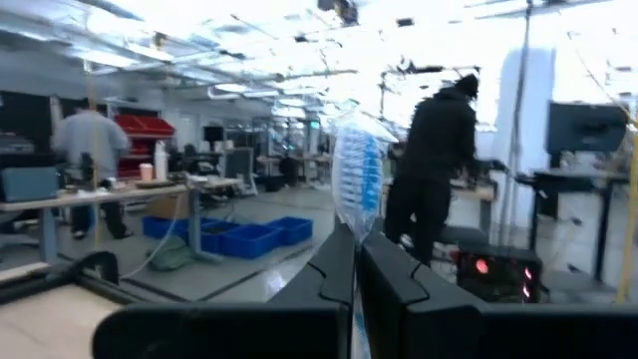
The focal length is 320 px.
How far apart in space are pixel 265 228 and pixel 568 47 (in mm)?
3738

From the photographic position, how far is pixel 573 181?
2.35m

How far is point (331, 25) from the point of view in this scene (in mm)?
4465

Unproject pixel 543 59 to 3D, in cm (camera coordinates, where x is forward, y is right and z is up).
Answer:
(339.4, 237.1, 129.1)

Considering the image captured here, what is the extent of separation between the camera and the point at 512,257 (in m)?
2.05

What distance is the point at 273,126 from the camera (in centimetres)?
564.3

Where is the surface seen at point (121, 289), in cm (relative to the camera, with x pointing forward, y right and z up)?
(58.8, -36.7, -20.0)

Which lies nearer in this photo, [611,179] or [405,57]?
[611,179]

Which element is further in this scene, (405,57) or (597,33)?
(405,57)

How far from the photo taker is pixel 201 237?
126.63 inches

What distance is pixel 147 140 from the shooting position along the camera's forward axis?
4584 millimetres

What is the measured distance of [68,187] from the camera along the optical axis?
2.13 meters

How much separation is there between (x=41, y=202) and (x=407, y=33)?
426.1 centimetres

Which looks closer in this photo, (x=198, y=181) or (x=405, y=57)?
(x=198, y=181)

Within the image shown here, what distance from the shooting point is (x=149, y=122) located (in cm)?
467.2

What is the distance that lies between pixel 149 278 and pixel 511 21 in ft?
15.29

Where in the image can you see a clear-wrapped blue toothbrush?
[358, 165]

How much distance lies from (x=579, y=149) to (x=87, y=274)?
2.89 metres
